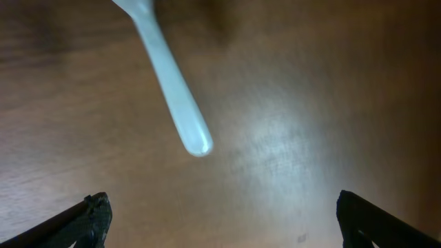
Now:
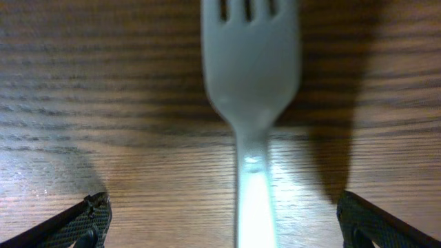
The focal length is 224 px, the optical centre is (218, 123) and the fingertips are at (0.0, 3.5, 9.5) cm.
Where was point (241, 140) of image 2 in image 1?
[139, 25]
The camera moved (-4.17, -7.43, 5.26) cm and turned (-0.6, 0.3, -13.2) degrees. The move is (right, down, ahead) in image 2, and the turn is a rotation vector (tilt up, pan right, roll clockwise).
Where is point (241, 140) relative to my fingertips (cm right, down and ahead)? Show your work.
In image 1: (139, 25)
Lens distortion: small
Corrected for the turn = (139, 25) rotated by (0.6, -0.3, 13.2) degrees = (162, 6)
Parallax in y = 6 - 140 = -134 px
Pixels from centre = 6 - 123 = -117 px
Depth = (focal length × move down - pixels from centre × move ahead) / parallax = (224 × (-7.43) - (-117) × 5.26) / (-134) = (-1664.32 - (-615.42)) / (-134) = -1048.9 / (-134) = 7.8 cm
Right of the camera = (x - centre x) × depth / focal length = (241 - 218) × 7.8 / 224 = 0.8 cm
Down from the camera = (y - centre y) × depth / focal length = (140 - 123) × 7.8 / 224 = 0.6 cm
Offset = (right, down, depth) - fingertips = (0.8, 0.6, 7.8) - (0.0, 3.5, 9.5) = (0.8, -2.9, -1.7) cm
Between the fingers? no
